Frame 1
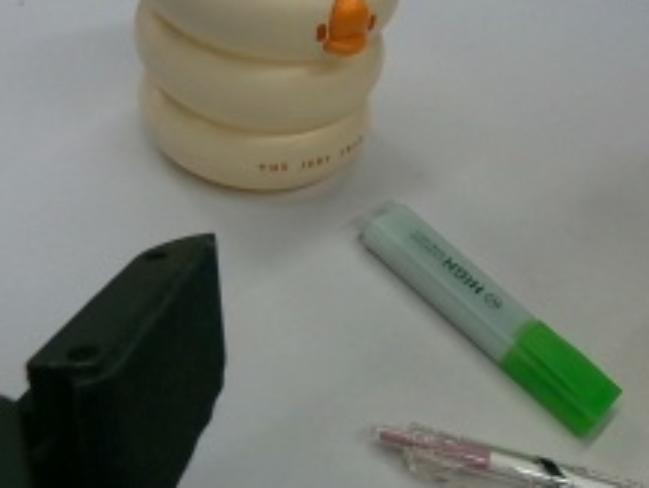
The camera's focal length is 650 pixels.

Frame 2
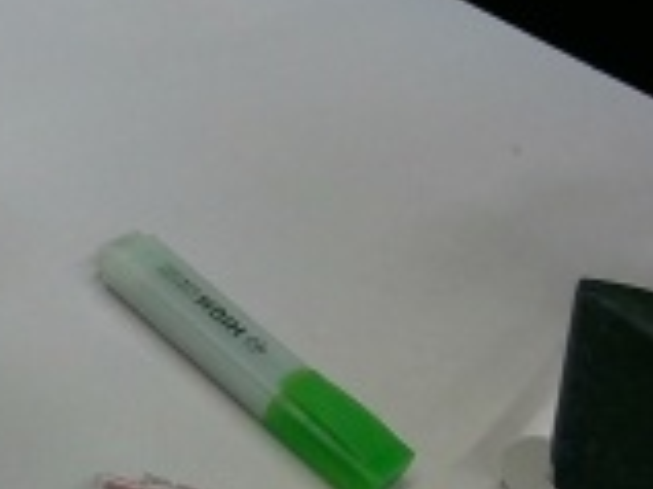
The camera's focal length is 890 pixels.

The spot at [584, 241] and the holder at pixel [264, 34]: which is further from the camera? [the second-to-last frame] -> spot at [584, 241]
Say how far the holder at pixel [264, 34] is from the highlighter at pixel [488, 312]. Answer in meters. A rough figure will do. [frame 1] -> 0.13
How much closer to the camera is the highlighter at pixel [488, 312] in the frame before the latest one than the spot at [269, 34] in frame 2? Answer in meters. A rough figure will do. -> 0.27
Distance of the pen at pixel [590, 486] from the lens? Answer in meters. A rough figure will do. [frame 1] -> 0.21
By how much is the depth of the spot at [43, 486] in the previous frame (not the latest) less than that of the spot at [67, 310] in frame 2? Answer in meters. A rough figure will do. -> 0.22
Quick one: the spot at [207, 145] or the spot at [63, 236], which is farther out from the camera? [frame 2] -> spot at [207, 145]
